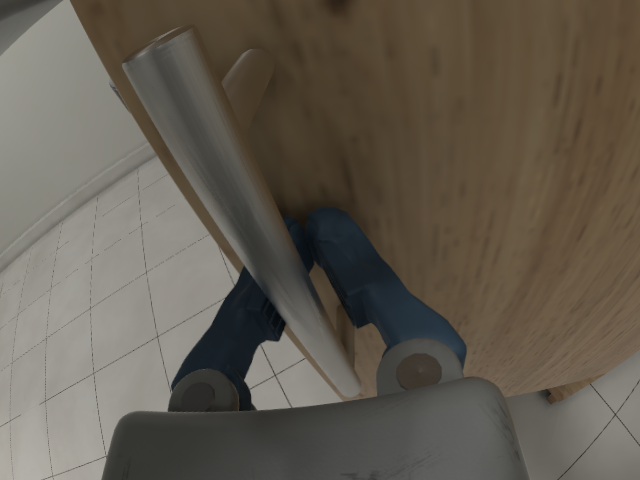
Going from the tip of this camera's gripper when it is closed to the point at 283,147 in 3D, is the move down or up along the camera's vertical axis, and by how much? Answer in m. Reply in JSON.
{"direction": "up", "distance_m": 0.026}

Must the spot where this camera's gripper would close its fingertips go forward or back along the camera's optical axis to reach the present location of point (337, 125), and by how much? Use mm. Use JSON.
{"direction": "back", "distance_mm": 34}

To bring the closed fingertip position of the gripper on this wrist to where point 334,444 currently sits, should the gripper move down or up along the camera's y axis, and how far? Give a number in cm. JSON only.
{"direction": "down", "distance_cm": 3.1}

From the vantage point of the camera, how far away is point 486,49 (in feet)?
0.219

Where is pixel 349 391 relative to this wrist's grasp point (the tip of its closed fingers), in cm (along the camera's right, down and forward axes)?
(1.8, 7.5, 2.5)

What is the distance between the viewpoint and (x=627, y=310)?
0.176m

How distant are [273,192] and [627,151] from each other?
131 mm

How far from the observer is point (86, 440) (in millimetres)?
719

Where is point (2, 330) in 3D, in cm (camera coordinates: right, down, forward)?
(-168.1, 47.9, 113.6)

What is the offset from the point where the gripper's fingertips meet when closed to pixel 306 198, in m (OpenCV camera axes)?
(-0.001, -0.012, -0.011)

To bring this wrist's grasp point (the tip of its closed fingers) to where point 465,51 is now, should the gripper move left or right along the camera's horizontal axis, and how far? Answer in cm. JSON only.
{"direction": "right", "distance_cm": 4.0}

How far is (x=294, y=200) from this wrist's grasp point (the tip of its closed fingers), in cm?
1.6

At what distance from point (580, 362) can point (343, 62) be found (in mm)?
390

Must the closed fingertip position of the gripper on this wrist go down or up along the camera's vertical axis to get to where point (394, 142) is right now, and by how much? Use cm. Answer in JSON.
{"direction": "up", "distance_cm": 2.6}

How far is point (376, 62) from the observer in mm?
74

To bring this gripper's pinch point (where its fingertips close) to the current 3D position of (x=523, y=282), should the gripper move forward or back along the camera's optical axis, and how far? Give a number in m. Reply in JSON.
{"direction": "forward", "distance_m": 0.024}

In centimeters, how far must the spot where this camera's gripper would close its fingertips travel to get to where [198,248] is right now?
108.9

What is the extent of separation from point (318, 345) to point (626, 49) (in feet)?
0.435

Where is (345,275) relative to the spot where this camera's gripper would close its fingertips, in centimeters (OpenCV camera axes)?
(1.1, 1.2, -3.3)

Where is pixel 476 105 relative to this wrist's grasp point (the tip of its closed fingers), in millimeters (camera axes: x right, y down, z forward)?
(47, -35, -43)
